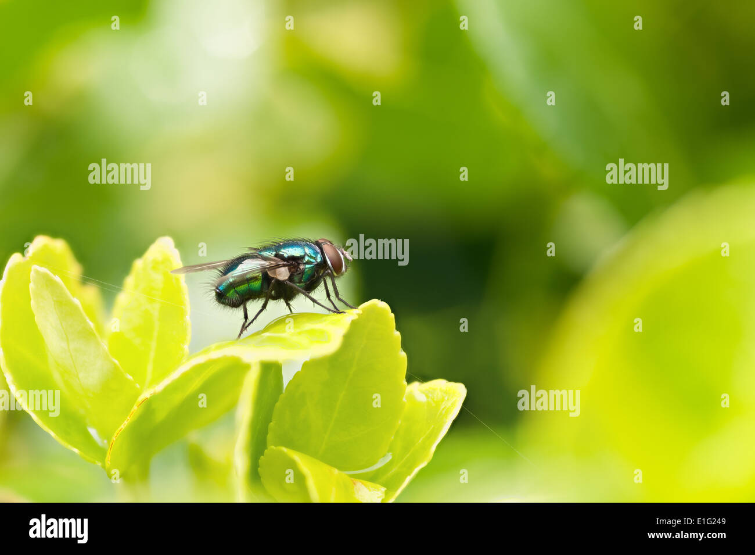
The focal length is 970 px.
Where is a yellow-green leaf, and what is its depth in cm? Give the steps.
Location: (79, 356)
Edge pixels: (32, 267), (115, 428)
Apparent size = √((115 - 32)² + (428 - 267)²) = 181 px
Real size ≈ 1.2 cm
Depth = focal length × real size / apparent size = 970 × 1.2 / 181 = 6.4 cm
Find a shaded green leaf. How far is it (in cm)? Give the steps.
Location: (347, 396)
Edge pixels: (309, 454), (394, 322)
Apparent size = √((394 - 309)² + (454 - 322)²) = 157 px
Real size ≈ 1.0 cm
Depth = focal length × real size / apparent size = 970 × 1.0 / 157 = 6.2 cm
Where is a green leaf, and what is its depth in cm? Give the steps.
Location: (218, 380)
Edge pixels: (108, 453), (358, 310)
Apparent size = √((358 - 108)² + (453 - 310)²) = 288 px
Real size ≈ 1.9 cm
Depth = focal length × real size / apparent size = 970 × 1.9 / 288 = 6.4 cm
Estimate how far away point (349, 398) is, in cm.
6.3
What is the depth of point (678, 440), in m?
0.08
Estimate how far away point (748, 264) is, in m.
0.09
